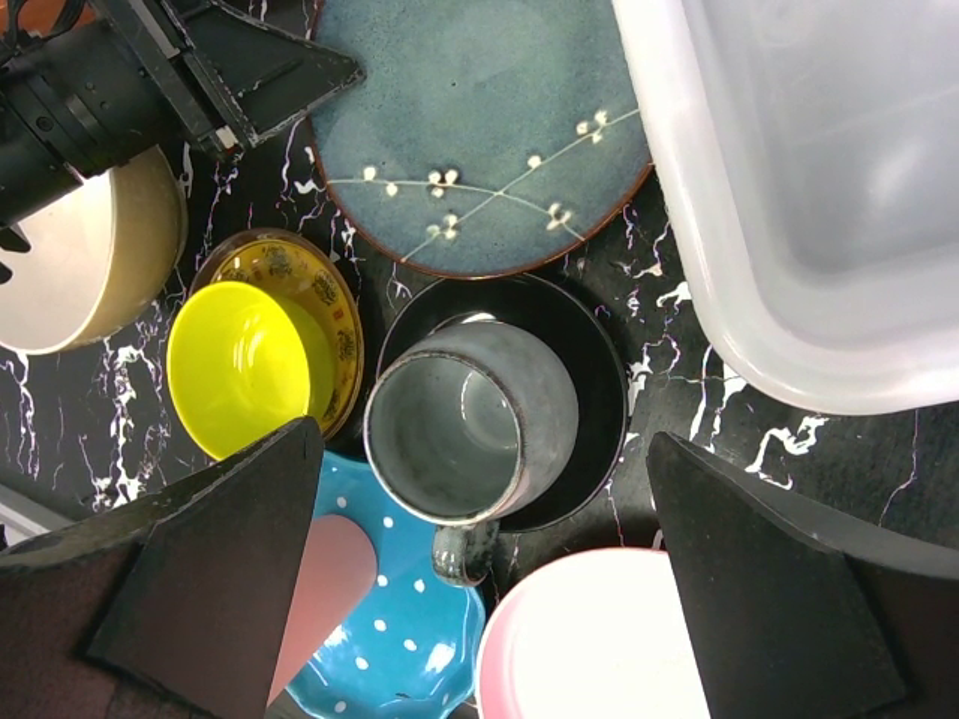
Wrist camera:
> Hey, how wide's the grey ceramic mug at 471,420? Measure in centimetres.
9.1 cm
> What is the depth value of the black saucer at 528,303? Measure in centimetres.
31.1 cm
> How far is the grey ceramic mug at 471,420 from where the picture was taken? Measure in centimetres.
34.7 cm
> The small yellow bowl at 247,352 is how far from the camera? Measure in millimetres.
394 mm
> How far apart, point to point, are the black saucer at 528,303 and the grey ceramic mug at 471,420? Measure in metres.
0.081 m
